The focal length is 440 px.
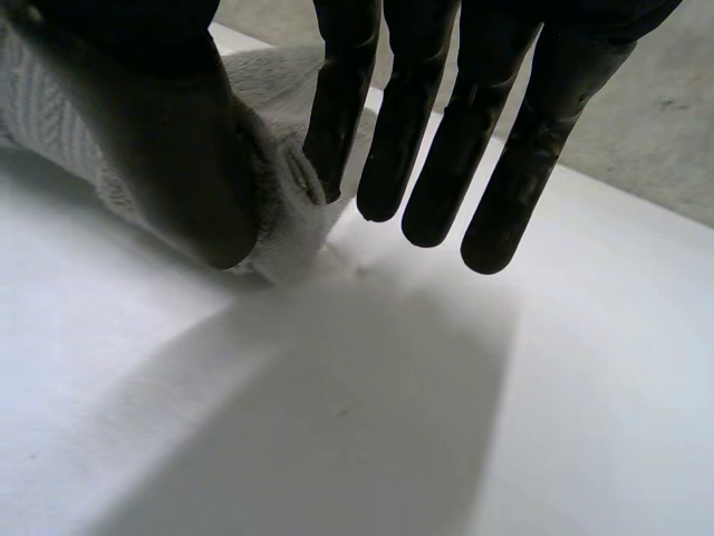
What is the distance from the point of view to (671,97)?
50.8cm

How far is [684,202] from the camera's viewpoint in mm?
531

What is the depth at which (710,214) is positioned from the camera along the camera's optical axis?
0.52 meters

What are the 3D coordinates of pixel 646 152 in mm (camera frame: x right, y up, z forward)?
(362, 138, 537)

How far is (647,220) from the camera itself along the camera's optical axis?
1.624ft

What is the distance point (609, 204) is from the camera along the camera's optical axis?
1.677 ft

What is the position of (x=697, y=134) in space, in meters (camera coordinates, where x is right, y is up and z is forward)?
(0.401, 0.151, 0.506)

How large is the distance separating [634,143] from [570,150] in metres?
0.07

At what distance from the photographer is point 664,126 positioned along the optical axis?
52.0 cm

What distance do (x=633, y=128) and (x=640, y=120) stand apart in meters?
0.01

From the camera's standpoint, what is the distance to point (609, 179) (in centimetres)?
56.4

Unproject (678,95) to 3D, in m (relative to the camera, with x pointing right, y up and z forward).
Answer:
(0.377, 0.195, 0.504)

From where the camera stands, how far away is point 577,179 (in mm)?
549

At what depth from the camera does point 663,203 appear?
0.54 m
